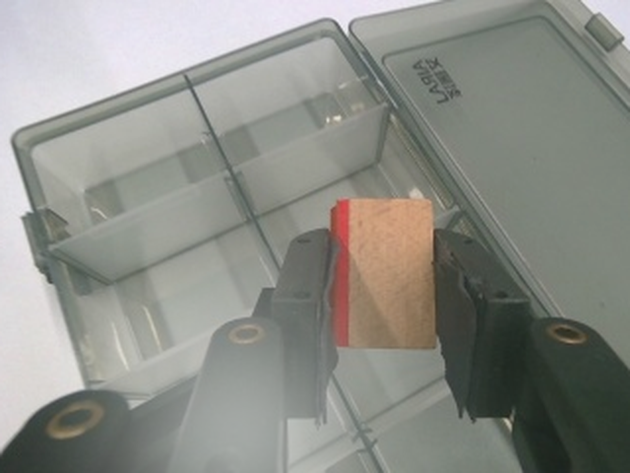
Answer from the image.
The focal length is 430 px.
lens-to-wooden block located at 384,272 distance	8 cm
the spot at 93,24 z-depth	23 cm
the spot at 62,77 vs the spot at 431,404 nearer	the spot at 431,404
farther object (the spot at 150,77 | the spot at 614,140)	the spot at 150,77
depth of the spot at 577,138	19 cm
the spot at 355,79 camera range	20 cm
